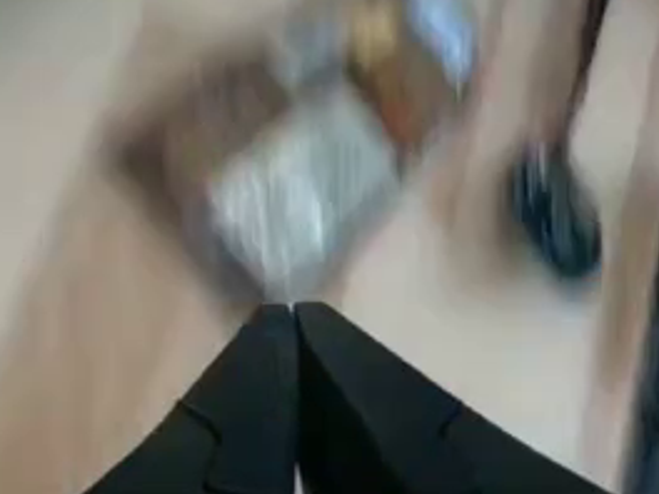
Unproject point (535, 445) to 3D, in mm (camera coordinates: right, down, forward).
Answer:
(74, 72, 311)

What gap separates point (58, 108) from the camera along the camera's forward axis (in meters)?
0.24

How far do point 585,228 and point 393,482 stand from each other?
0.25 metres

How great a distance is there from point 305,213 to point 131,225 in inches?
2.36

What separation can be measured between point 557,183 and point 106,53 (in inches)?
6.55

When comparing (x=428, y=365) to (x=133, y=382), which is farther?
(x=428, y=365)

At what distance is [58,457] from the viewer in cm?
23.1

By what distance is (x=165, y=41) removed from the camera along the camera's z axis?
26.2cm

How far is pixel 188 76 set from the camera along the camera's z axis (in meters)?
0.27

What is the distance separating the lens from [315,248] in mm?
276

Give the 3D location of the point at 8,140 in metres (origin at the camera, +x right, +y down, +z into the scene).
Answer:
(-0.097, -0.032, 0.234)

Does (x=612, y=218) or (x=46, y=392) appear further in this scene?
(x=612, y=218)

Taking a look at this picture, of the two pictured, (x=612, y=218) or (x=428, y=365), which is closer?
(x=428, y=365)

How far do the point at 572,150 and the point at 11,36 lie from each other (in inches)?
8.74

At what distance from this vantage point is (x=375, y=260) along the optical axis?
0.951 ft

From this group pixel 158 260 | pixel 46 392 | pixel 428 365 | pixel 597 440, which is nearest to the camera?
pixel 46 392

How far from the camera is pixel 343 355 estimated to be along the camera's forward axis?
0.09m

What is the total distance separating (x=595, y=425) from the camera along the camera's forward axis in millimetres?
325

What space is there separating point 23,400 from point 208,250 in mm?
73

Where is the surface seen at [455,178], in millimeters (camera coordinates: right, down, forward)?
(46, -26, 310)

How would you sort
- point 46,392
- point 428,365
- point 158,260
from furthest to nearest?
point 428,365 → point 158,260 → point 46,392

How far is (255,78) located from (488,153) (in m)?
0.10

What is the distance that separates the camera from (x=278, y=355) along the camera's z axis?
88mm
